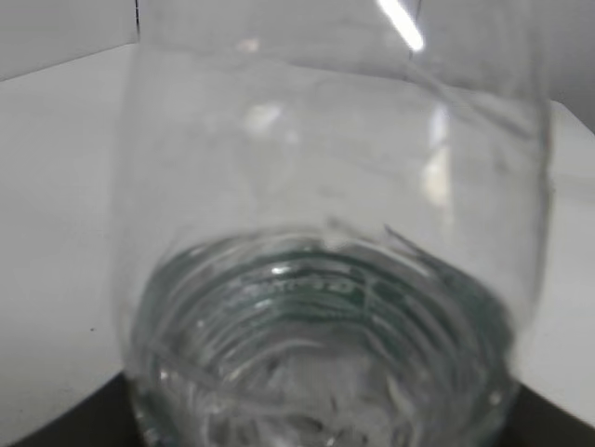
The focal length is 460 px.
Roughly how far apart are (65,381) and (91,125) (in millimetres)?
270

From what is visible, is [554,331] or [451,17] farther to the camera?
[451,17]

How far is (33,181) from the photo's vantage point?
0.904 feet

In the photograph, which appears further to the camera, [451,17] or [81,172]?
[451,17]

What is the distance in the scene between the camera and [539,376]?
0.209 m

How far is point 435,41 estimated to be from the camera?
1.979 ft

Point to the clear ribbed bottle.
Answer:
(326,279)

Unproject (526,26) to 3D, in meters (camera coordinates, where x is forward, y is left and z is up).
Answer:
(0.594, -0.295, 0.233)

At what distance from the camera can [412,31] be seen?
60.8 cm

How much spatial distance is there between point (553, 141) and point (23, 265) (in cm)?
48.2

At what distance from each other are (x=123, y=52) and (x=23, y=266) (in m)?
0.463

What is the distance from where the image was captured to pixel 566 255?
297 millimetres

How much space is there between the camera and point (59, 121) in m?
0.371

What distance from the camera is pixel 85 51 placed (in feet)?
1.804

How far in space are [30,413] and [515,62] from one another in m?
0.638

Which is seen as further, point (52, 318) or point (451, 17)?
point (451, 17)

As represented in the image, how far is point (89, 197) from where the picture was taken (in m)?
0.267

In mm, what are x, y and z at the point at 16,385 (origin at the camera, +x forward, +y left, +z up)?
(148, 90, -57)
